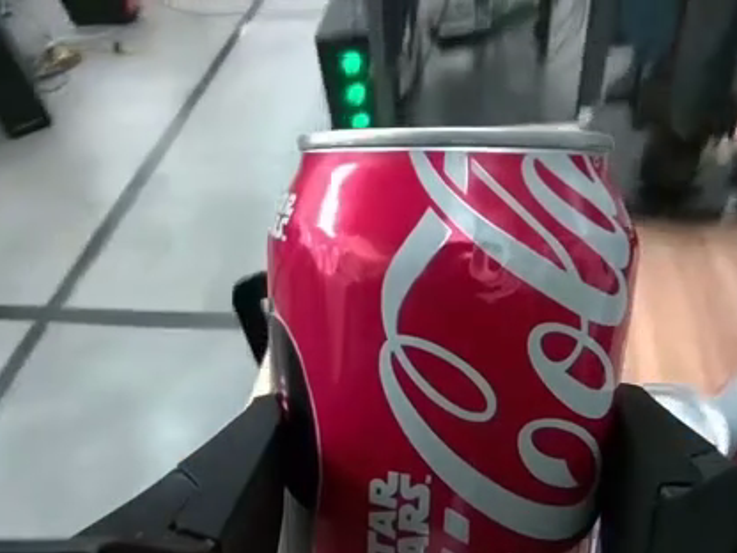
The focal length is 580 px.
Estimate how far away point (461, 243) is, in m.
0.078
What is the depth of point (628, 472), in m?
0.070
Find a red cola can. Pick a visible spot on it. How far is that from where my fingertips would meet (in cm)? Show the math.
Where the fingertips would meet: at (388, 424), depth ≈ 11.0 cm
Red cola can: at (456, 241), depth ≈ 7.8 cm
Ahead = object depth − fingertip depth = 7.8 − 11.0 = -3.2 cm
Right of the fingertips ≈ 0.6 cm
Down from the fingertips ≈ -3.0 cm
Distance = √(ahead² + right² + down²) = √((-3.2)² + 0.6² + (-3.0)²) = 4.4 cm
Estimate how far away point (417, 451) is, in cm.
8.3
